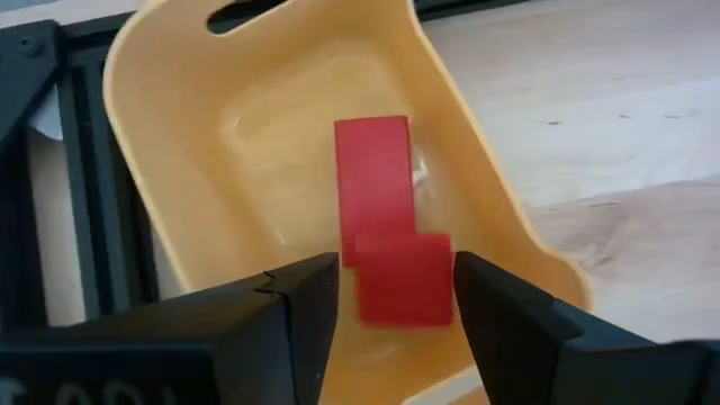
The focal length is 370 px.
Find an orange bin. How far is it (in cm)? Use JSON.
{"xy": [226, 101], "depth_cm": 15.8}
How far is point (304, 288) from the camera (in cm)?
7.4
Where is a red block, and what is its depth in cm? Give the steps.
Position in the image: (371, 138)
Edges: (339, 192), (412, 188)
Span in the image = √((412 − 339)² + (192 − 188)²) = 73 px
Actual span ≈ 2.9 cm
Depth = focal length × actual span / span in the image = 370 × 2.9 / 73 = 14.7 cm
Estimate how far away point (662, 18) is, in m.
0.165
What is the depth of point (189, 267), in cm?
11.0
